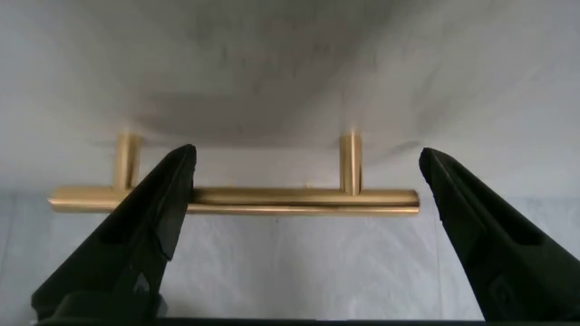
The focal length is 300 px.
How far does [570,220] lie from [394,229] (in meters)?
0.310

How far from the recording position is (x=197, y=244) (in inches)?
19.78

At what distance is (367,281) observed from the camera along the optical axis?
493mm

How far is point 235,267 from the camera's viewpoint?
0.498 metres

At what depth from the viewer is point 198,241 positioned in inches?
19.80

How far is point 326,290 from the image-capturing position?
49.2cm

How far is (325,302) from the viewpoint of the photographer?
0.489 meters

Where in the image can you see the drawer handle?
(235,197)

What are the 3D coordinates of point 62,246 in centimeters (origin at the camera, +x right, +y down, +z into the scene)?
(-38.7, 14.6, 50.0)

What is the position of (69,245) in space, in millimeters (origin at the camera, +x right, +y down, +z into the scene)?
(-374, 144, 500)

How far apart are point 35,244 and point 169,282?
241mm

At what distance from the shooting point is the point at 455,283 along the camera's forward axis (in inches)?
19.30

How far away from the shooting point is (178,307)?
1.602 feet

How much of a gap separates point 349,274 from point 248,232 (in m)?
0.184

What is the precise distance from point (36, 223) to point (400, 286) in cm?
63.1
